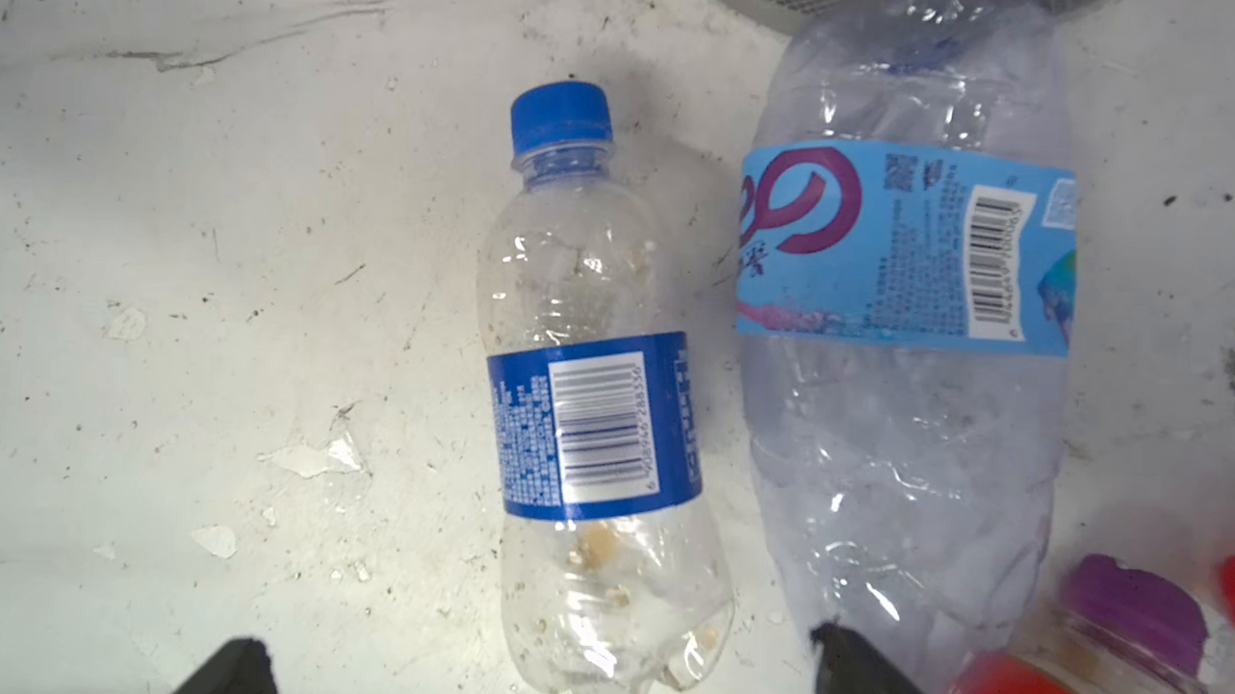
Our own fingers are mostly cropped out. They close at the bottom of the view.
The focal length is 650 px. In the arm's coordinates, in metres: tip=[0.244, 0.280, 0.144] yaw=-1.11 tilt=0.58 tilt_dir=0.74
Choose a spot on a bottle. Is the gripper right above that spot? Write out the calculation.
Bottle: at (618, 605)
Where the gripper would land: (577, 536)
Gap right in the image ~ 0.010 m
Gap up in the image ~ -0.016 m
Image right, in the arm's axes = (cos(yaw), sin(yaw)) = (cos(-1.11), sin(-1.11)) = (0.445, -0.896)
Image up, in the arm's axes = (-sin(yaw), cos(yaw)) = (0.896, 0.445)
Move = gap right * image right + gap up * image up = 0.010 * (0.445, -0.896) + (-0.016) * (0.896, 0.445) = (-0.010, -0.016) m
Goal = tip + move = (0.244, 0.280) + (-0.010, -0.016) = (0.234, 0.264) m
Length of the move = sqrt((-0.010)**2 + (-0.016)**2) = 0.019 m
Lined up (within 0.02 m)? 0.019 < 0.02, so yes
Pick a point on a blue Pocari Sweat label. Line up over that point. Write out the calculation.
Blue Pocari Sweat label: at (592, 404)
Where the gripper would land: (577, 536)
Gap right in the image ~ 0.004 m
Gap up in the image ~ 0.031 m
Image right, in the arm's axes = (cos(yaw), sin(yaw)) = (cos(-1.11), sin(-1.11)) = (0.445, -0.896)
Image up, in the arm's axes = (-sin(yaw), cos(yaw)) = (0.896, 0.445)
Move = gap right * image right + gap up * image up = 0.004 * (0.445, -0.896) + 0.031 * (0.896, 0.445) = (0.030, 0.010) m
Goal = tip + move = (0.244, 0.280) + (0.030, 0.010) = (0.274, 0.290) m
Length of the move = sqrt(0.030**2 + 0.010**2) = 0.032 m
Lined up before moving (within 0.02 m)? 0.032 >= 0.02, so no
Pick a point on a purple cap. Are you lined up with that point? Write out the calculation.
Purple cap: at (1119, 597)
Where the gripper would land: (577, 536)
Gap right in the image ~ 0.143 m
Gap up in the image ~ -0.018 m
Image right, in the arm's axes = (cos(yaw), sin(yaw)) = (cos(-1.11), sin(-1.11)) = (0.445, -0.896)
Image up, in the arm's axes = (-sin(yaw), cos(yaw)) = (0.896, 0.445)
Move = gap right * image right + gap up * image up = 0.143 * (0.445, -0.896) + (-0.018) * (0.896, 0.445) = (0.048, -0.136) m
Goal = tip + move = (0.244, 0.280) + (0.048, -0.136) = (0.292, 0.144) m
Length of the move = sqrt(0.048**2 + (-0.136)**2) = 0.144 m
Lined up (within 0.02 m)? 0.144 >= 0.02, so no
